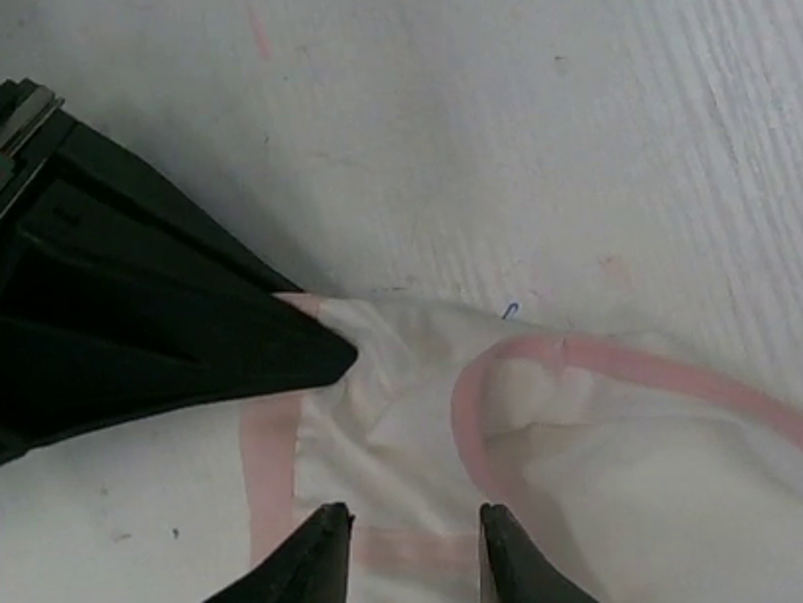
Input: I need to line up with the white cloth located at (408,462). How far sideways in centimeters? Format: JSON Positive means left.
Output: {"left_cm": 0.6}
